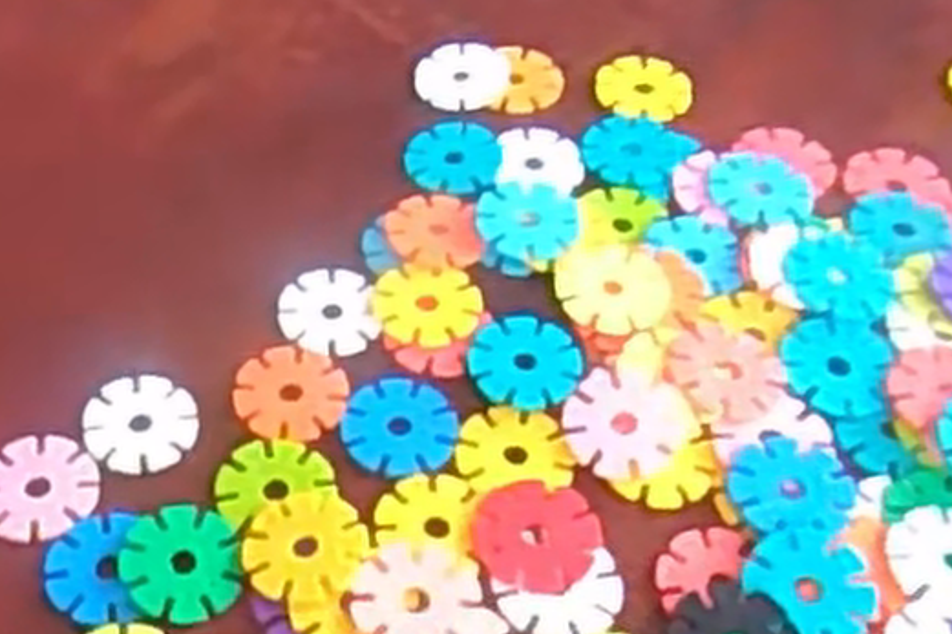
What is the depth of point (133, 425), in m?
0.41
